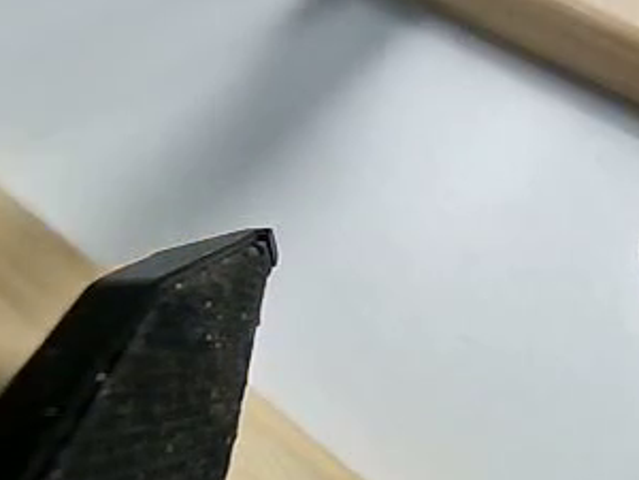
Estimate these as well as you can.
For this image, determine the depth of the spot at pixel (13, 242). Roughly 179 mm from the viewpoint.
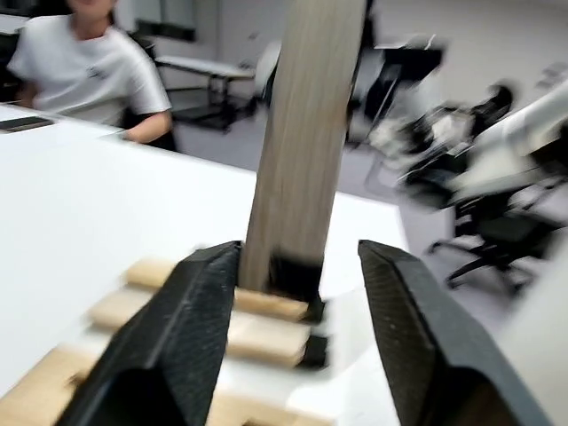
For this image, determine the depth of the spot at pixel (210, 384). Roughly 70 mm from the viewpoint.
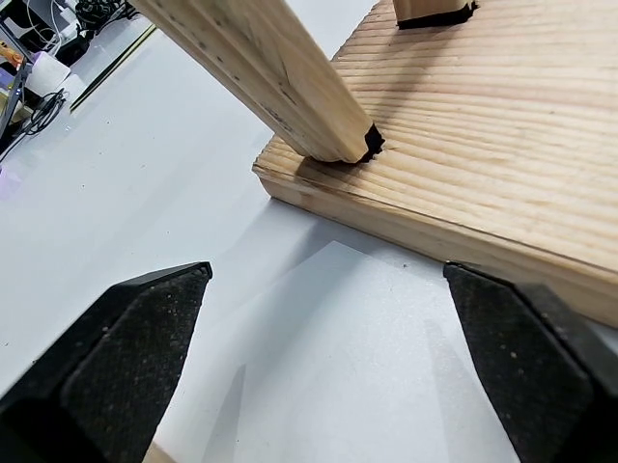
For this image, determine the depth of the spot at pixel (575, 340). Roughly 52 mm from the viewpoint.
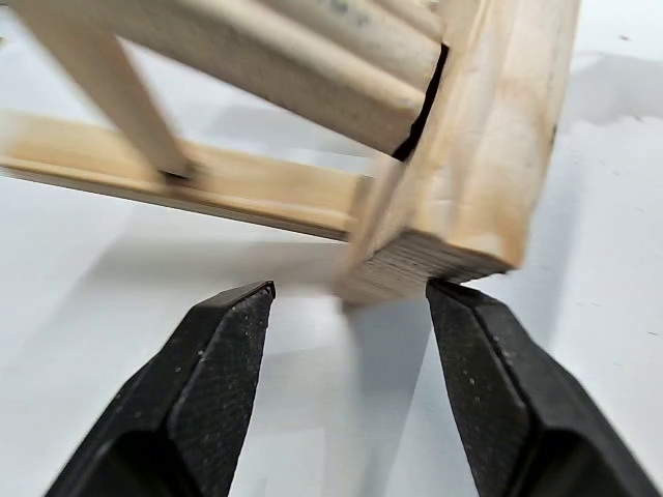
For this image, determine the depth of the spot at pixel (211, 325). Roughly 66 mm from the viewpoint.
